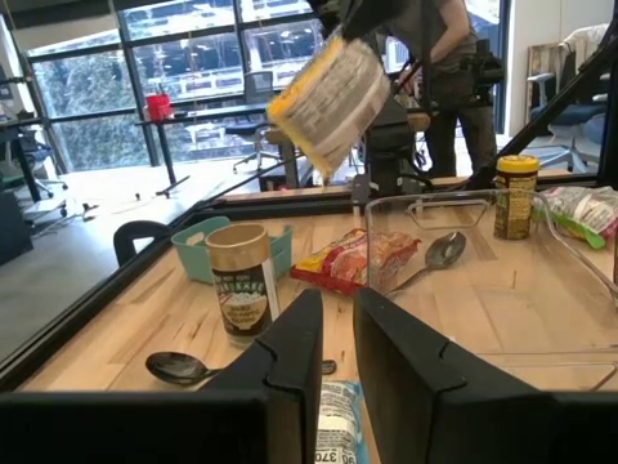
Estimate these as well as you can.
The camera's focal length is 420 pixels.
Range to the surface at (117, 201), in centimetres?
435.6 centimetres
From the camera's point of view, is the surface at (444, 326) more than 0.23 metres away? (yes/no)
Yes
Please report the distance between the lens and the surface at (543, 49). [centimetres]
344.3 centimetres
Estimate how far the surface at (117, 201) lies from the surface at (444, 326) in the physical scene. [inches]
177.6 inches
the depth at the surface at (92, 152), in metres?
4.630 metres
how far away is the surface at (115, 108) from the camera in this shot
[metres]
4.453 metres
